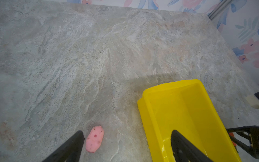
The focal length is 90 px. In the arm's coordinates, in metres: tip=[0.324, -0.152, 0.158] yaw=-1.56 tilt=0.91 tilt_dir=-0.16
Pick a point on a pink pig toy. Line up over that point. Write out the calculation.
Pink pig toy: at (94, 139)
Spot straight below the gripper: (114, 130)
Gap right in the image ~ -0.042 m
Gap up in the image ~ -0.013 m
Image right, in the arm's axes = (cos(yaw), sin(yaw)) = (cos(-1.56), sin(-1.56)) = (0.011, -1.000)
Image up, in the arm's axes = (-sin(yaw), cos(yaw)) = (1.000, 0.011)
Move = gap right * image right + gap up * image up = -0.042 * (0.011, -1.000) + (-0.013) * (1.000, 0.011) = (-0.013, 0.042) m
Target = tip + move = (0.324, -0.152) + (-0.013, 0.042) = (0.311, -0.110) m
Distance to move = sqrt((-0.013)**2 + 0.042**2) = 0.044 m
Already lined up (within 0.02 m)? 0.044 >= 0.02, so no
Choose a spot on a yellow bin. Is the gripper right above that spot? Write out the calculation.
Yellow bin: at (182, 111)
Spot straight below the gripper: (114, 130)
Gap right in the image ~ 0.201 m
Gap up in the image ~ 0.045 m
Image right, in the arm's axes = (cos(yaw), sin(yaw)) = (cos(-1.56), sin(-1.56)) = (0.011, -1.000)
Image up, in the arm's axes = (-sin(yaw), cos(yaw)) = (1.000, 0.011)
Move = gap right * image right + gap up * image up = 0.201 * (0.011, -1.000) + 0.045 * (1.000, 0.011) = (0.047, -0.201) m
Target = tip + move = (0.324, -0.152) + (0.047, -0.201) = (0.371, -0.353) m
Distance to move = sqrt(0.047**2 + (-0.201)**2) = 0.206 m
Lined up (within 0.02 m)? 0.206 >= 0.02, so no
